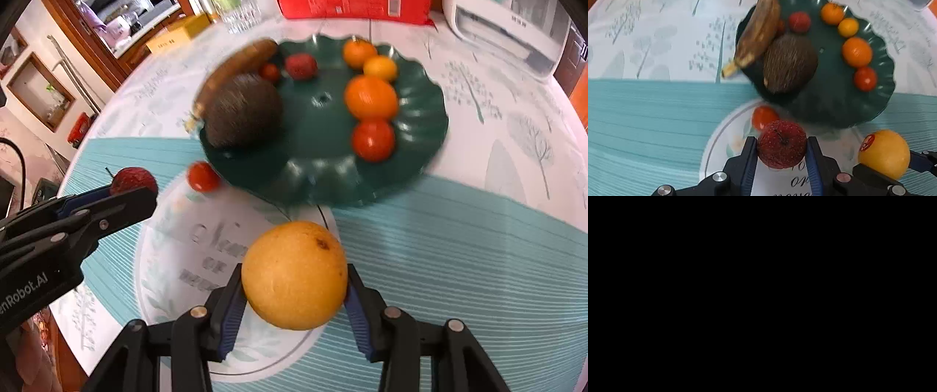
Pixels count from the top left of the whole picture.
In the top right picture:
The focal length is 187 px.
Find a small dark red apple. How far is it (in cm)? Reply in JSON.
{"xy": [781, 148], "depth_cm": 10.8}
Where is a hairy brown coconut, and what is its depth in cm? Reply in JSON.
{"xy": [790, 63], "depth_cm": 18.8}
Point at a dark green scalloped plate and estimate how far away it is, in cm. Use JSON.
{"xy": [828, 102], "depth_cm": 22.7}
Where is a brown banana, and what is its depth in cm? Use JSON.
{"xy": [760, 30], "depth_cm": 19.5}
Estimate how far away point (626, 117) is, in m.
0.18
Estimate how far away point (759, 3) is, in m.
0.23
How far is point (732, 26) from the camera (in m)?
0.28
